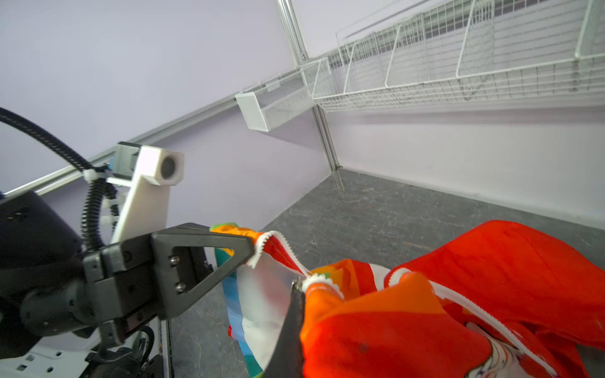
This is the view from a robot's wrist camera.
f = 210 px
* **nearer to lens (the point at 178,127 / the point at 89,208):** The point at 89,208.
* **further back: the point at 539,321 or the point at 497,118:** The point at 497,118.
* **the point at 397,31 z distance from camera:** 43.3 centimetres.
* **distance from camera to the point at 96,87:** 47.5 centimetres.
